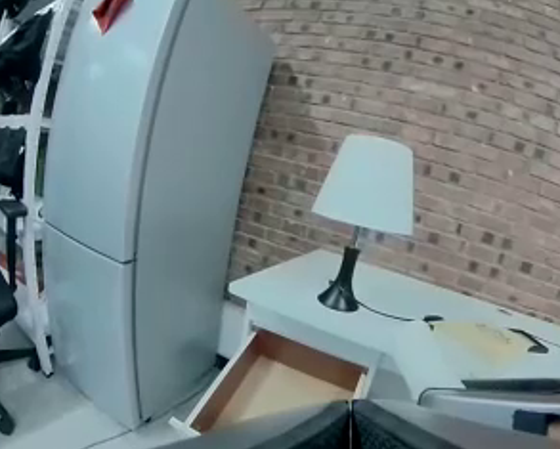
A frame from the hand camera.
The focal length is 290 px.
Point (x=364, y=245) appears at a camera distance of 42.8 inches.
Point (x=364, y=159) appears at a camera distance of 20.7 inches.
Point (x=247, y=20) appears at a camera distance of 36.3 inches.
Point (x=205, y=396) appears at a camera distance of 21.3 inches.
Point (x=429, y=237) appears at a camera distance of 38.4 inches.
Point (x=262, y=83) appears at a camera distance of 44.7 inches.
